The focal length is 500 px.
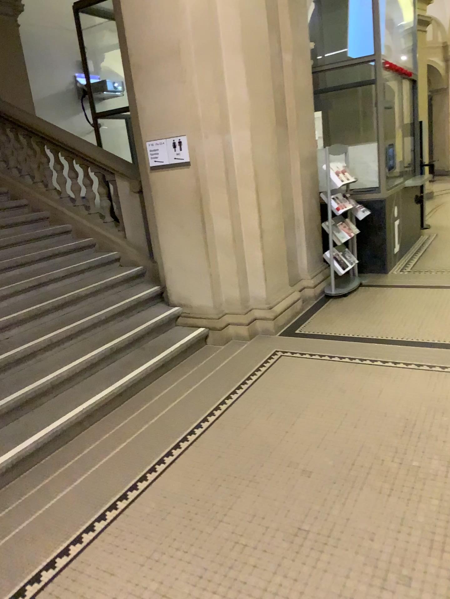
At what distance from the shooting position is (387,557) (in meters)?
1.95

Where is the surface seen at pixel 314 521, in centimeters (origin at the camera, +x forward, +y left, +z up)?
(219, -40, -101)

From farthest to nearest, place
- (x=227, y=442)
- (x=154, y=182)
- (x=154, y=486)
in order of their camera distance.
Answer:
1. (x=154, y=182)
2. (x=227, y=442)
3. (x=154, y=486)

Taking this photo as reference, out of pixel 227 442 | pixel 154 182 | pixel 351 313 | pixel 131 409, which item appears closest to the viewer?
pixel 227 442

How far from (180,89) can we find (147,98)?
0.29 metres

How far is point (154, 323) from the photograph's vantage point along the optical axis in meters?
4.43

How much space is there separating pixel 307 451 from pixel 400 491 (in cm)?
54

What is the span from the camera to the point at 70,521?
2.36m

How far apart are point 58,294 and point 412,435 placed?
3091 mm

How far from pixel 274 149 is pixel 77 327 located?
2.49 m

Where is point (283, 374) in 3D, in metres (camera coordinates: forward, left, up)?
(3.69, -0.44, -0.61)

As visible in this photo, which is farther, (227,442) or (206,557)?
(227,442)

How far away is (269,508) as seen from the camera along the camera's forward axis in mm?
2309

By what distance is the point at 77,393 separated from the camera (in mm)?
3406

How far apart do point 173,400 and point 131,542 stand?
1369 mm

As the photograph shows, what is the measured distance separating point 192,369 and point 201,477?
4.75ft

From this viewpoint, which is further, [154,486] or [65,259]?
[65,259]

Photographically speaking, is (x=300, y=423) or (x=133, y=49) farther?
(x=133, y=49)

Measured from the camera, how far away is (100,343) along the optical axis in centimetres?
397

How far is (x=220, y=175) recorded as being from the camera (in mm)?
4348

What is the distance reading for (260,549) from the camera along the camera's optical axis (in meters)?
2.06

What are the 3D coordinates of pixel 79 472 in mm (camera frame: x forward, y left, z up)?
(2766, 803, -1002)

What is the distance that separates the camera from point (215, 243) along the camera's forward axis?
441 centimetres
